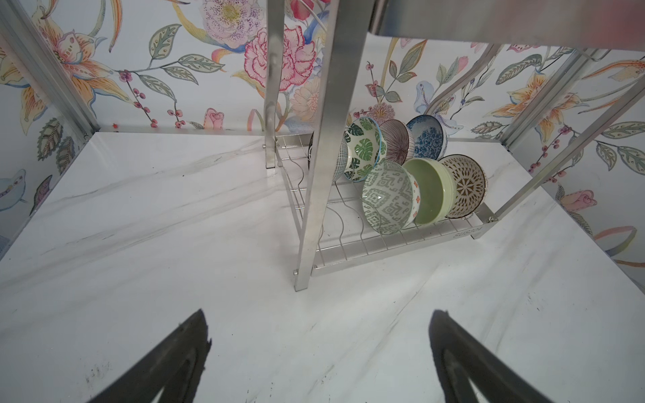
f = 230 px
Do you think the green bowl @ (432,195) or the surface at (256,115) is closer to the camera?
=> green bowl @ (432,195)
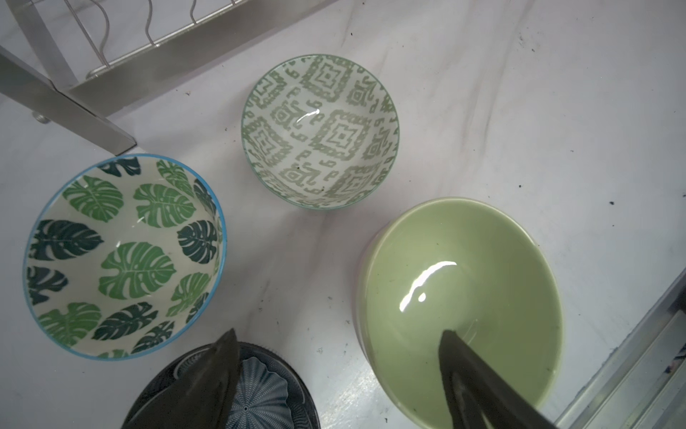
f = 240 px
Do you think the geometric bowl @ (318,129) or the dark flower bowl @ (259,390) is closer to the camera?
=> dark flower bowl
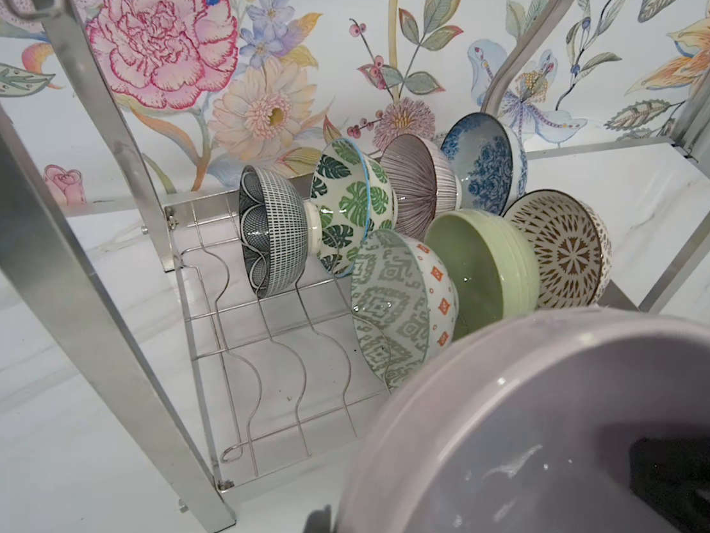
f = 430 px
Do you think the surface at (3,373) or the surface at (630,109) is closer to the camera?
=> surface at (3,373)
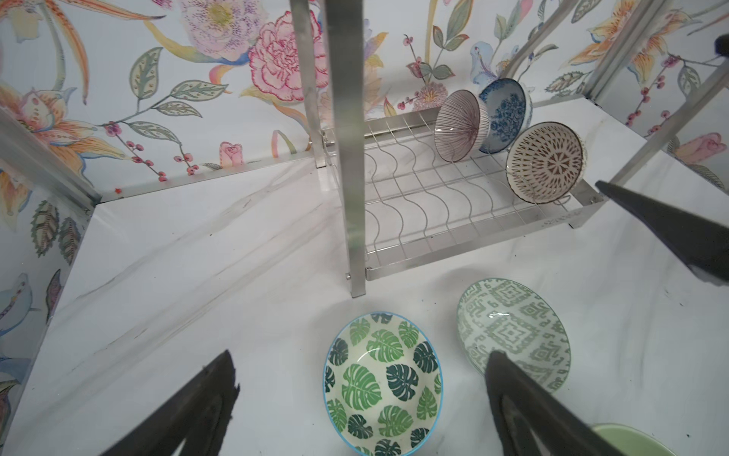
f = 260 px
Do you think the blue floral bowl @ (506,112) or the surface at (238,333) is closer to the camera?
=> surface at (238,333)
